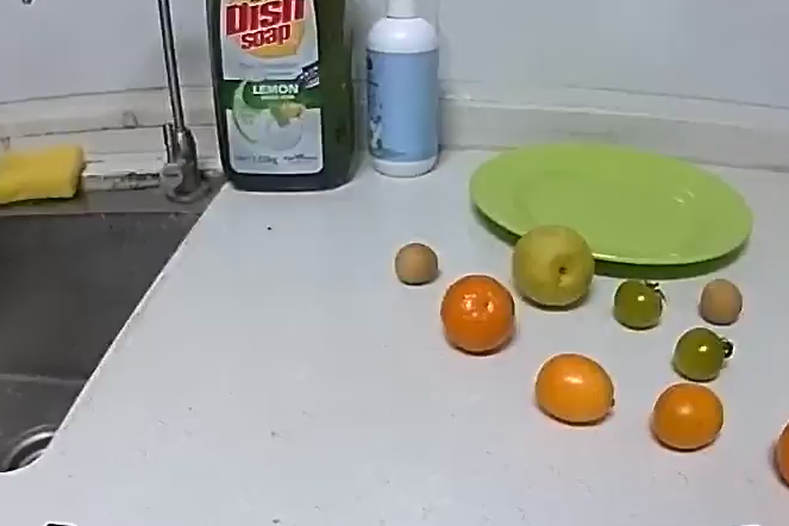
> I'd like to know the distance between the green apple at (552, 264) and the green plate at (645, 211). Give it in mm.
The green plate at (645, 211) lies at a distance from the green apple at (552, 264) of about 181 mm.
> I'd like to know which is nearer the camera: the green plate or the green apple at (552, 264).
Out of the green plate and the green apple at (552, 264), closest to the camera is the green apple.
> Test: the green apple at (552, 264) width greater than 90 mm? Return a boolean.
False
